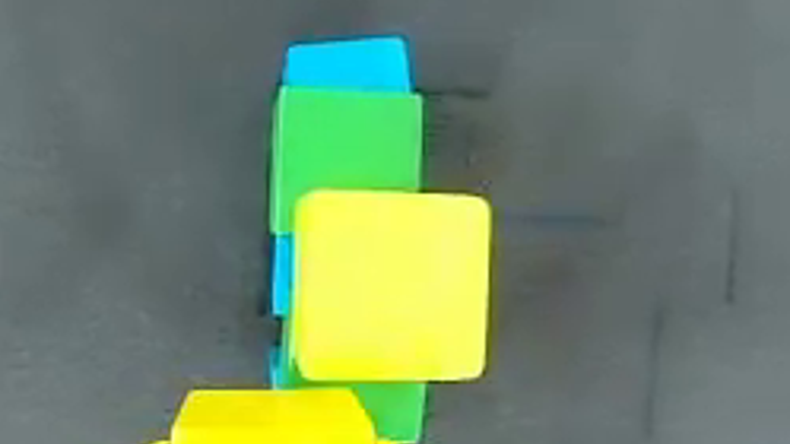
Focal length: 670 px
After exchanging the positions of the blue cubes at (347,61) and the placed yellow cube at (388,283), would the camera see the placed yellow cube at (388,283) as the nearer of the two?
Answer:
no
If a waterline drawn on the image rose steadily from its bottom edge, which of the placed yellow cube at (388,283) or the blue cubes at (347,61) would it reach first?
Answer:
the placed yellow cube
